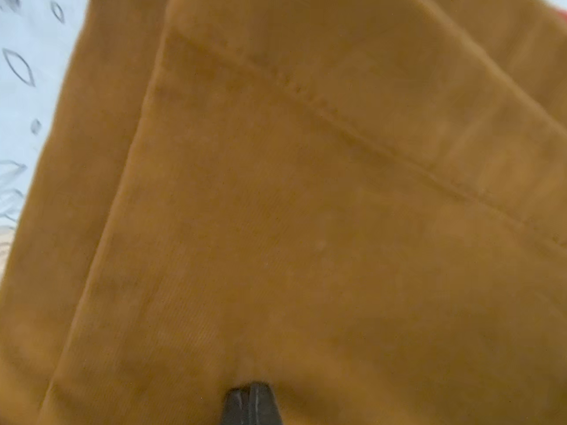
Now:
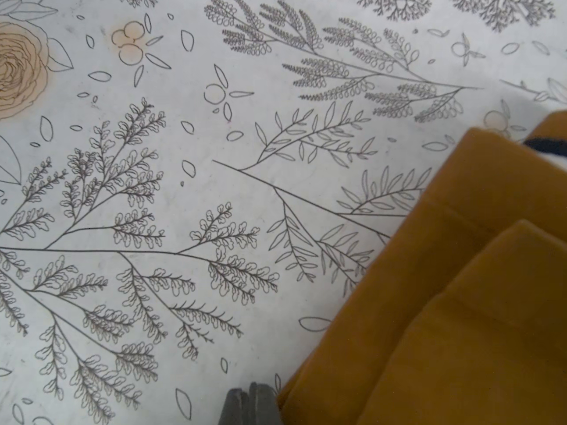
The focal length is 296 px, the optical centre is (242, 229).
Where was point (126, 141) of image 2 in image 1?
out of view
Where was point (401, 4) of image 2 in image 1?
out of view
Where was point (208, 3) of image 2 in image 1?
out of view
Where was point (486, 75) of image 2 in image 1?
out of view
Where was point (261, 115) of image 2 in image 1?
out of view
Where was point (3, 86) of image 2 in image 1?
out of view
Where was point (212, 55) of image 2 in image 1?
out of view
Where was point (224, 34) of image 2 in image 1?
out of view
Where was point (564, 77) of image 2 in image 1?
out of view
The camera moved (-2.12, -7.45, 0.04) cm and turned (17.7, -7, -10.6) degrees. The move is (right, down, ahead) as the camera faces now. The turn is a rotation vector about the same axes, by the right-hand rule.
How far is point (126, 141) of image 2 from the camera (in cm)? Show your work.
Match in image 1: out of view, so can't triangulate
Depth by eye ~ 11.1 cm
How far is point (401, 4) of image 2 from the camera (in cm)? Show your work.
Match in image 1: out of view, so can't triangulate
Depth by eye ~ 11.8 cm
